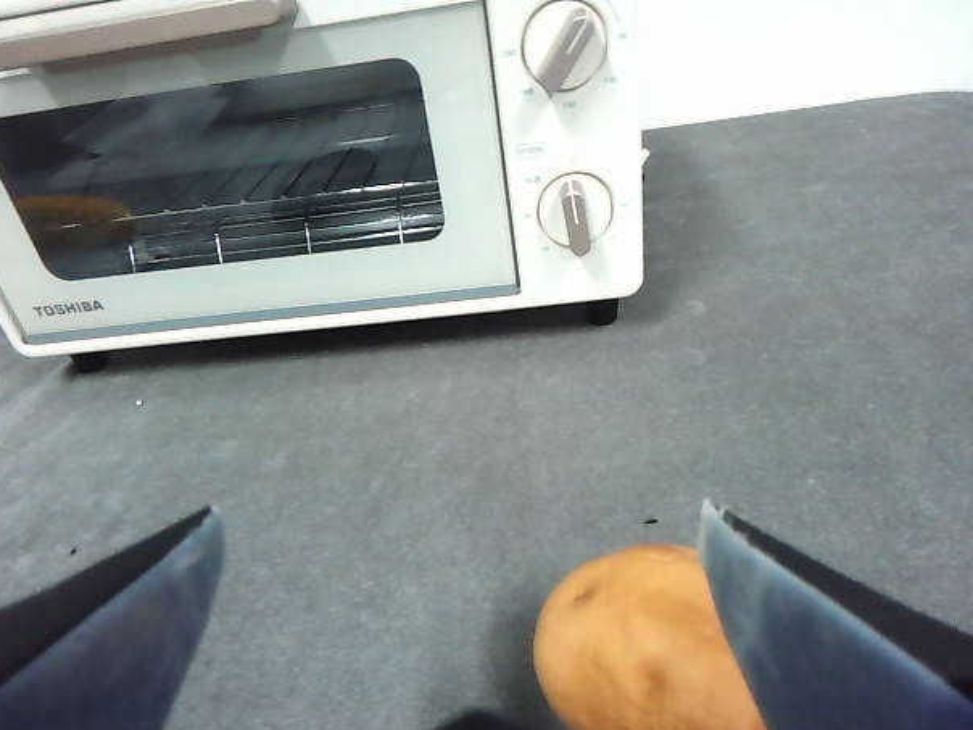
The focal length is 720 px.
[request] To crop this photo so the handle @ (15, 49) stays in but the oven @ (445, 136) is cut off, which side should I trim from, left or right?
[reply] Right
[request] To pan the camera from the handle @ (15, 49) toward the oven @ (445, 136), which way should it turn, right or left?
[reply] Right
